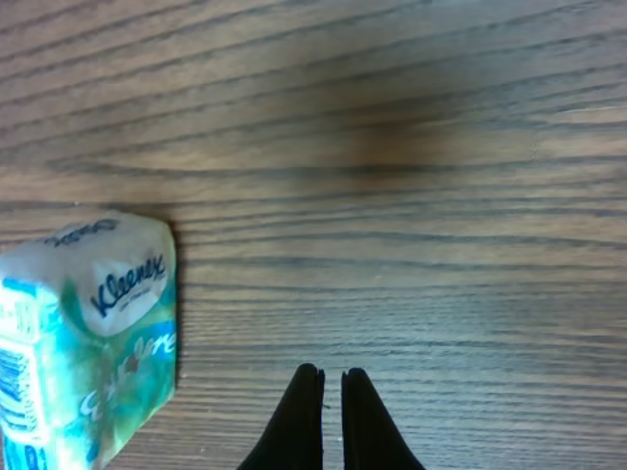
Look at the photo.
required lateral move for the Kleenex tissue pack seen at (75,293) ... Left.
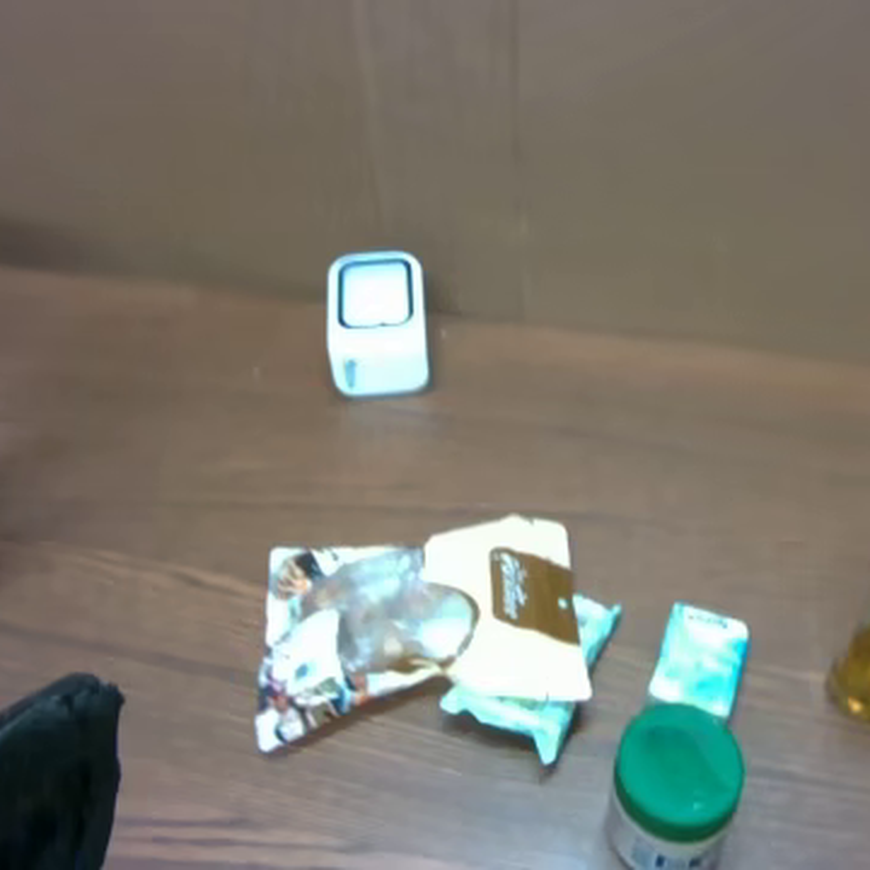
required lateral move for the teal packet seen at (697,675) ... Right.
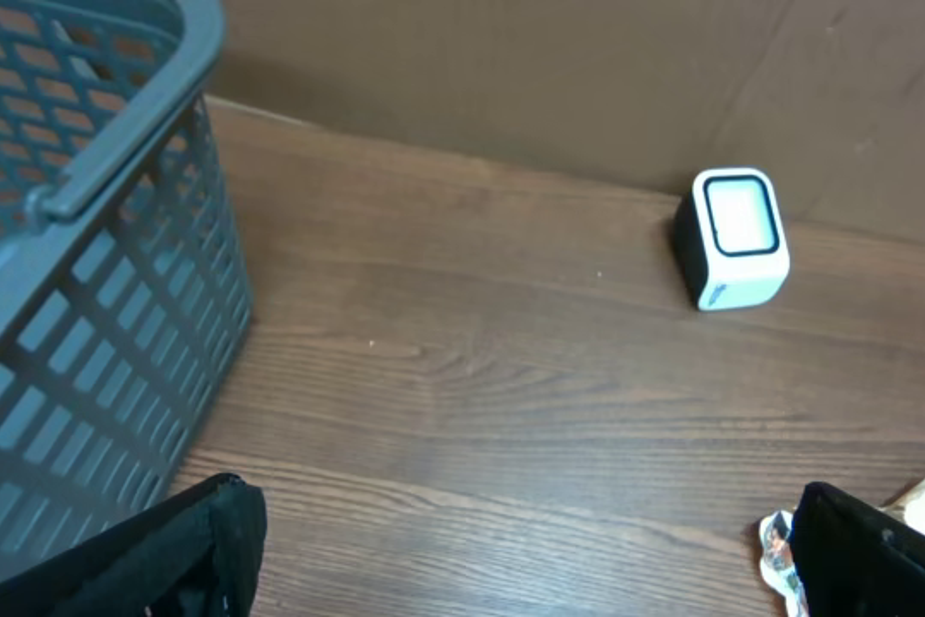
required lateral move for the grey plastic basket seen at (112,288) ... Left.
